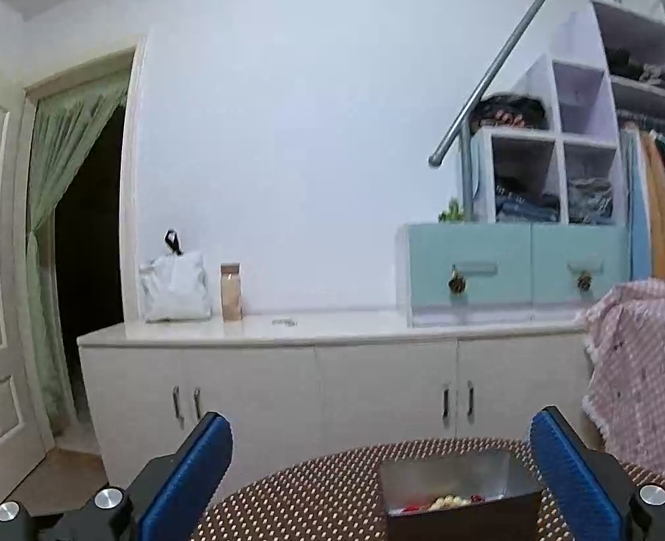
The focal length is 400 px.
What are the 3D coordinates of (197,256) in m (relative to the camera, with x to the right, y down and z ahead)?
(-0.499, -0.057, 1.452)

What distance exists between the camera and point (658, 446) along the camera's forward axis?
2.150ft

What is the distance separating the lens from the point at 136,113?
5.001ft

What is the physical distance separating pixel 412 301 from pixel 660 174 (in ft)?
3.034

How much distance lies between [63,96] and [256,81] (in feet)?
3.991

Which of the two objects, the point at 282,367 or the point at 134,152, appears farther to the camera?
the point at 134,152

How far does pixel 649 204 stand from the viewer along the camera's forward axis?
0.971 metres

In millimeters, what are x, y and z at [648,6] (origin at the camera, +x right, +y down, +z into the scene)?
(1425, -1324, 1175)

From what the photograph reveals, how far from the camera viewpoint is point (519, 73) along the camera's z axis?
1.392 meters

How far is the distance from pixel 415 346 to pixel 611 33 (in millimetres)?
1464

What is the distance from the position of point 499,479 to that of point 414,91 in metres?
1.398

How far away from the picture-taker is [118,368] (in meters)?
1.072

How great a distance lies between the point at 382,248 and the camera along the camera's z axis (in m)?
1.444

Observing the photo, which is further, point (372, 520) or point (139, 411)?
point (139, 411)

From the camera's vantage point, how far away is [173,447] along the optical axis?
3.489 ft

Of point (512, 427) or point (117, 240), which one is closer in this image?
point (512, 427)

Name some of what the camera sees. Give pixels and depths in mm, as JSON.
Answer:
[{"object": "dark rectangular box", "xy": [462, 531], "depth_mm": 283}]

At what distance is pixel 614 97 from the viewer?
113.8cm
